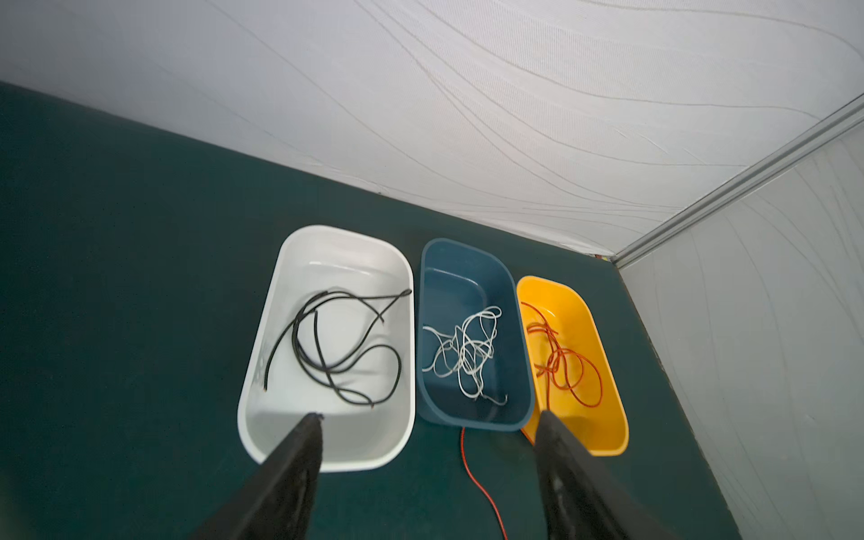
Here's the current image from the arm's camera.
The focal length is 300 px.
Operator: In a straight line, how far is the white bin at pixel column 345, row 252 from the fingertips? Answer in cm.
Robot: roughly 34.3 centimeters
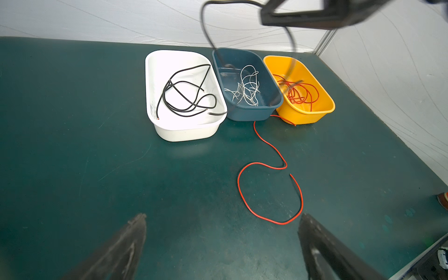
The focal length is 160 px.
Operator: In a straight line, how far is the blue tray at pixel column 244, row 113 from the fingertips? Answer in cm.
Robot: roughly 31.2 centimeters
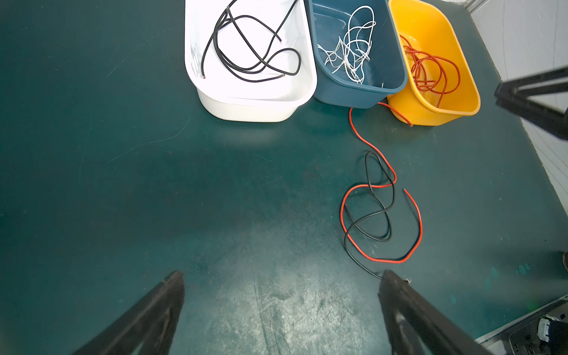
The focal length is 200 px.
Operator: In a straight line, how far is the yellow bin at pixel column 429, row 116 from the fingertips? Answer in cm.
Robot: roughly 39.3 centimeters
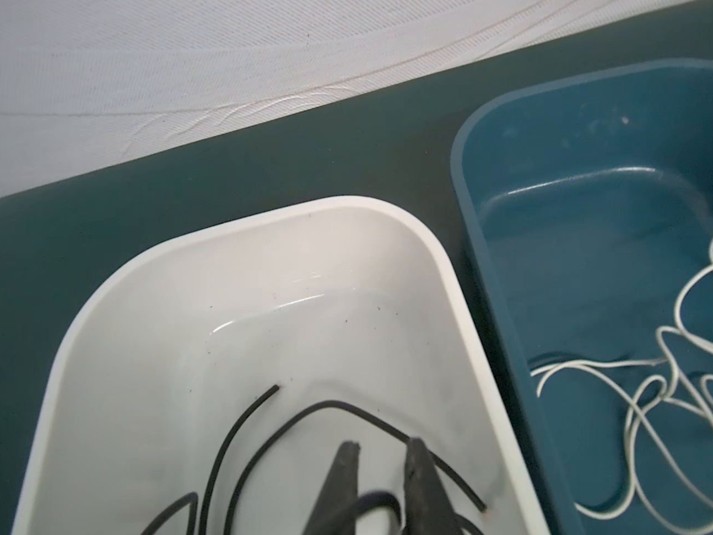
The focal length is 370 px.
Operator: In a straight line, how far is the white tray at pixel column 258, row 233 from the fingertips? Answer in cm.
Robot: roughly 11.3 centimeters
